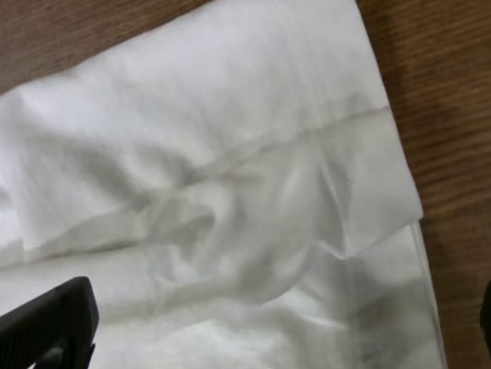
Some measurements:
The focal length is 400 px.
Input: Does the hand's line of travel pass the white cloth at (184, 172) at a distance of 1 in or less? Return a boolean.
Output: false
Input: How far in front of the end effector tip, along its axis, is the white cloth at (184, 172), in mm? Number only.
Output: 64
